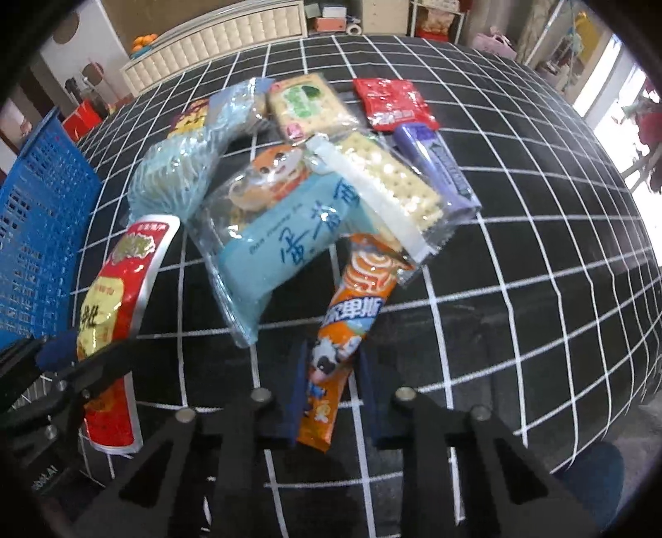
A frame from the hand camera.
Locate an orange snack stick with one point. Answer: 347,331
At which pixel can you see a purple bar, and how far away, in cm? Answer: 438,166, 13.4 cm
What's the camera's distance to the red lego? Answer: This image doesn't seem to have a red lego in it.
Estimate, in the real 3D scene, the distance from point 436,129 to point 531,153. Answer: approximately 10.4 cm
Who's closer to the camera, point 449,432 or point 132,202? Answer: point 449,432
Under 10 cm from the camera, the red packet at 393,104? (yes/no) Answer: no
